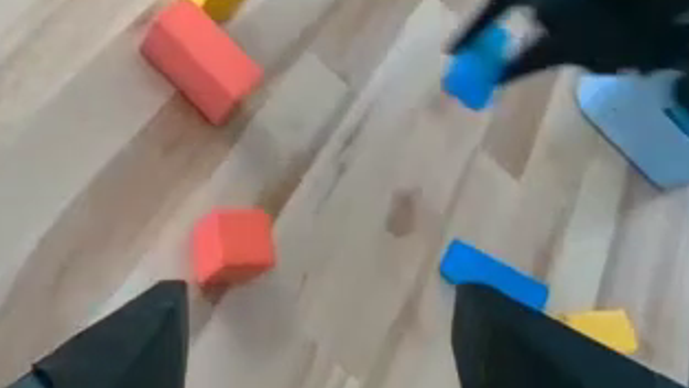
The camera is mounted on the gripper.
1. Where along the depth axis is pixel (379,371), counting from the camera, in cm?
39.2 cm.
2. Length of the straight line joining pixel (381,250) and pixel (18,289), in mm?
210 mm.
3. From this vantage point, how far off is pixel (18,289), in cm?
30.1 cm.
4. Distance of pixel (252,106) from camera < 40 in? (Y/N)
Y.
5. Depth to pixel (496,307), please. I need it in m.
0.097 m.
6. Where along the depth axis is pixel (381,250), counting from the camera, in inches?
16.9 in.
